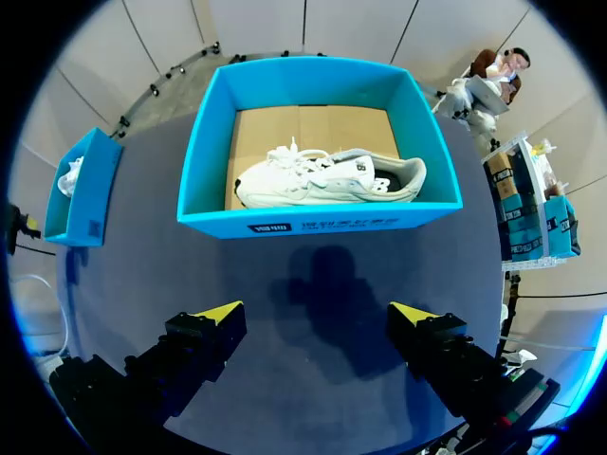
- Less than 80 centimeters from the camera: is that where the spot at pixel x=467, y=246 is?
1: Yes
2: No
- 1: Yes
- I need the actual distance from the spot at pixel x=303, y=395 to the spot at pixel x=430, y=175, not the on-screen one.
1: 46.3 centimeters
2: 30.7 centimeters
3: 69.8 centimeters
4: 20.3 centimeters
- 1: 46.3 centimeters
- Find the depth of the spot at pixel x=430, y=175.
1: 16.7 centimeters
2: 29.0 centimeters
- 2: 29.0 centimeters
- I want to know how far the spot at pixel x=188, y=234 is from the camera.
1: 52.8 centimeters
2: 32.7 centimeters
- 2: 32.7 centimeters
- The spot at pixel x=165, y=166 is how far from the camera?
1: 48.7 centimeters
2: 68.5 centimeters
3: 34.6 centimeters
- 3: 34.6 centimeters
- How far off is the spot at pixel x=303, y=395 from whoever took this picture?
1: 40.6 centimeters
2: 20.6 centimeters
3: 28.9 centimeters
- 3: 28.9 centimeters
